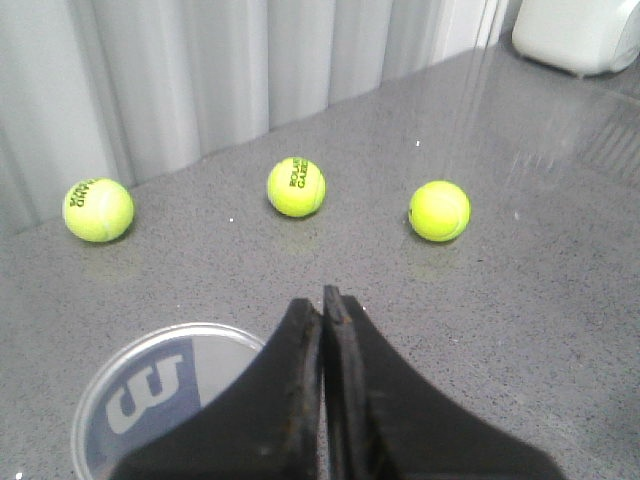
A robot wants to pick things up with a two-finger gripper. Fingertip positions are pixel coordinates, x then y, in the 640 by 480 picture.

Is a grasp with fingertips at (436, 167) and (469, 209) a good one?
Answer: No

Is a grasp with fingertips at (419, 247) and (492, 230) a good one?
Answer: No

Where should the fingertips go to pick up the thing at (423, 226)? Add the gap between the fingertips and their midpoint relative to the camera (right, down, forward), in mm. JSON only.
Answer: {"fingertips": [[404, 214], [475, 215]], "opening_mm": 79, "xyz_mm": [132, -3, 544]}

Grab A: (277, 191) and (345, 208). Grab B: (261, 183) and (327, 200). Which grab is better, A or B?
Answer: B

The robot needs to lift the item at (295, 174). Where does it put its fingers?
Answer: [[262, 186], [330, 192]]

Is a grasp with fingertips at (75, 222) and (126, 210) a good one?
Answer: No

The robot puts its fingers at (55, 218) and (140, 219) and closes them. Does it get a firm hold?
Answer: Yes

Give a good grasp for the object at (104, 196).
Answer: [[59, 212], [141, 217]]

